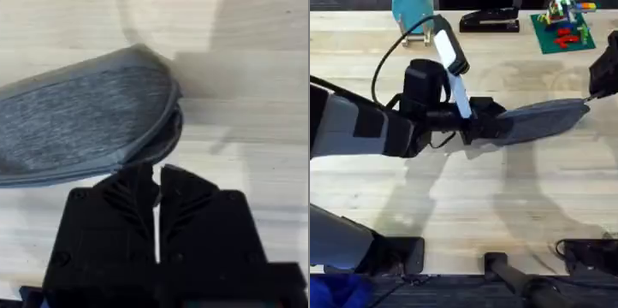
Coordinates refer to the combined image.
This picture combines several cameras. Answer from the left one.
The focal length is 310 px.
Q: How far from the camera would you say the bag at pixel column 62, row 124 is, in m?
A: 0.248 metres.
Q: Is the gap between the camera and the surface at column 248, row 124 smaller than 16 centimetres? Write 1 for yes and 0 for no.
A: 0
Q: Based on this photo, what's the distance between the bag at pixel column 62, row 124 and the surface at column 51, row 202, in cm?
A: 17.2 centimetres.
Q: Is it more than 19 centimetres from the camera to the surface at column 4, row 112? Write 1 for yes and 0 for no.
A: 1
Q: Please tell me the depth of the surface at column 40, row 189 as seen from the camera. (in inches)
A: 14.9 inches.
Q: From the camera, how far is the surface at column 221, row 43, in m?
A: 0.264 metres.
